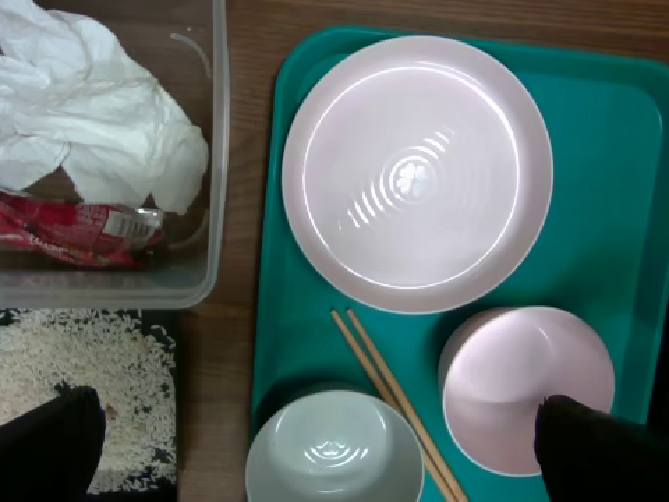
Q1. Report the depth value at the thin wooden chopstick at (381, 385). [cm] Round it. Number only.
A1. 34

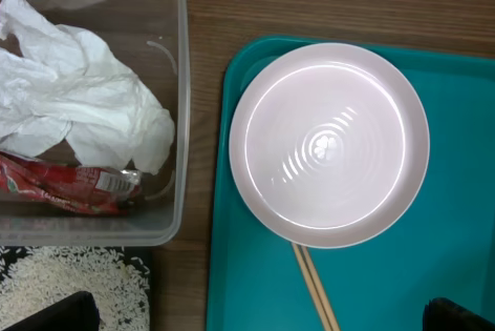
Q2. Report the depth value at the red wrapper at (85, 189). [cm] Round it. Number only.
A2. 30

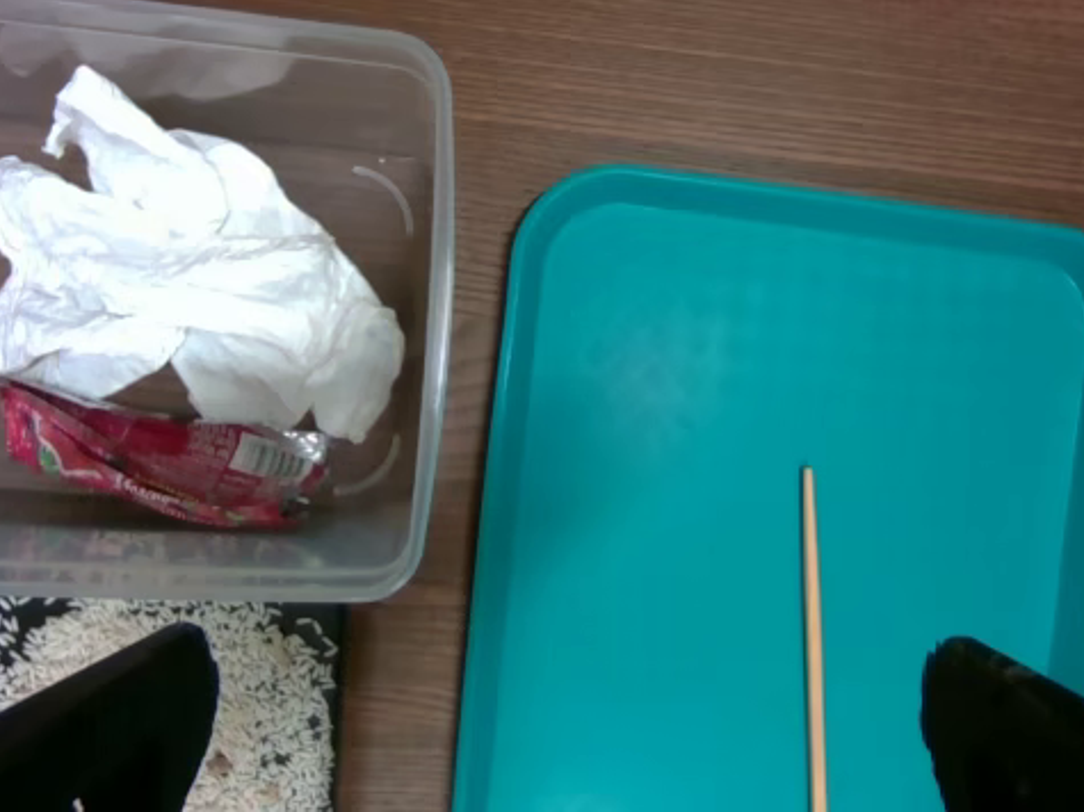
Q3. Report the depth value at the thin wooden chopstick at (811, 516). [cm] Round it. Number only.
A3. 35

